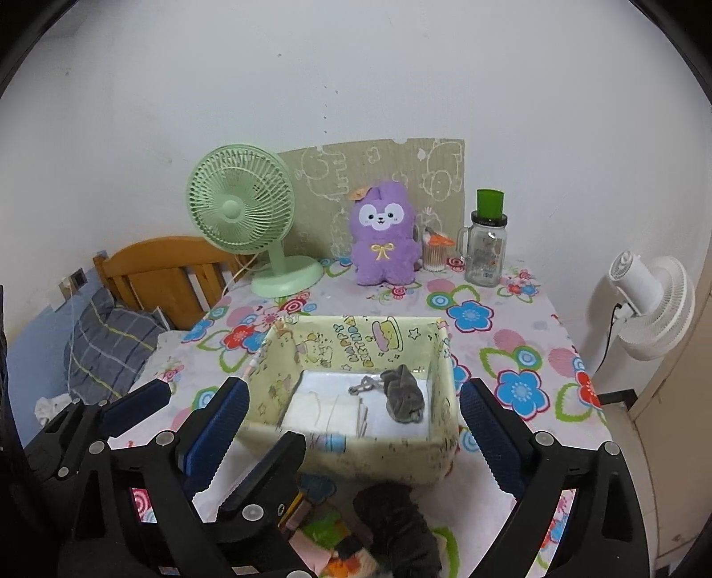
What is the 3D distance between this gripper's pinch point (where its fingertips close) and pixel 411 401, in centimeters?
14.2

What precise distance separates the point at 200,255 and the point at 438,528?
852 millimetres

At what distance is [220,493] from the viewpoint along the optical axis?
0.224m

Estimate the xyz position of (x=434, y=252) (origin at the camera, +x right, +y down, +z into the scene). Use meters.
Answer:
(0.169, -0.109, 0.551)

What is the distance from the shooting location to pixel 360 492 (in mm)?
203

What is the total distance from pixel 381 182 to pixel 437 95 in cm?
24.5

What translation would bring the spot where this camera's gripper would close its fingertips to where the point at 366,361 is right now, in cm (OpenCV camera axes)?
(1.4, 3.2, 19.9)

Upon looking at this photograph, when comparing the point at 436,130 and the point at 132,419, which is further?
the point at 436,130

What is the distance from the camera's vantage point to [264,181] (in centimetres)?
40.1

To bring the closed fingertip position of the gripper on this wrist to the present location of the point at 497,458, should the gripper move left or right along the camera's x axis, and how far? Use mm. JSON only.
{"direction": "right", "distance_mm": 47}

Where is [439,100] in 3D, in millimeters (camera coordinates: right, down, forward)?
(179, -428, 434)

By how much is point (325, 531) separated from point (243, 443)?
0.110m

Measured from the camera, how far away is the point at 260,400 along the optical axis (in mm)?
257

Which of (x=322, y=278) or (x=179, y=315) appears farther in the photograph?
(x=179, y=315)

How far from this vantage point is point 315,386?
34.0 centimetres

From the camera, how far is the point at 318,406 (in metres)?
0.287

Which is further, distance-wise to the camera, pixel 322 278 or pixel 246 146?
pixel 322 278

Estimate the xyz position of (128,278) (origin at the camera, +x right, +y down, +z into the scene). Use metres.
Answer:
(-0.996, -0.117, 0.903)

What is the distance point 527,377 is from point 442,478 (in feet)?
0.605

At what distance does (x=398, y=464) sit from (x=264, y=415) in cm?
14.5

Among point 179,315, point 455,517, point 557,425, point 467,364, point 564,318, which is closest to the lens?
point 455,517

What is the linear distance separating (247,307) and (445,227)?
476mm

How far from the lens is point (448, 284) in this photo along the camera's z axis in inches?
20.72

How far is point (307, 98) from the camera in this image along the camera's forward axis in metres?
0.478

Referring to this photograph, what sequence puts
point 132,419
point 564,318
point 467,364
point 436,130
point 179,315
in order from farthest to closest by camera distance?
point 179,315
point 564,318
point 436,130
point 467,364
point 132,419

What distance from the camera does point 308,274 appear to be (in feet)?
1.956

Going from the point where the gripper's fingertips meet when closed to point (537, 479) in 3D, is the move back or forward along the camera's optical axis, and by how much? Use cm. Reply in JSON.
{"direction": "back", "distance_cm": 8.0}
